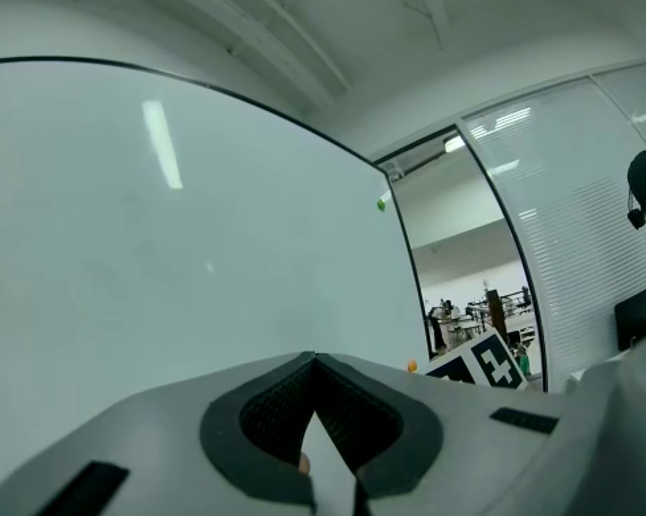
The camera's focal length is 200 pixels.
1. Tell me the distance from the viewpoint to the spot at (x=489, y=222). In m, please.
2.51 m
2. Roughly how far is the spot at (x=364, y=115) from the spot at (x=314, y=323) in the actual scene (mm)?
1873 mm
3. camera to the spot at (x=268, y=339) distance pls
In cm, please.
23 cm
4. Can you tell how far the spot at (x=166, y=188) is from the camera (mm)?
201 mm
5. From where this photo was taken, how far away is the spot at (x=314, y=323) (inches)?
11 in
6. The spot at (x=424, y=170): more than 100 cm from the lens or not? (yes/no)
yes
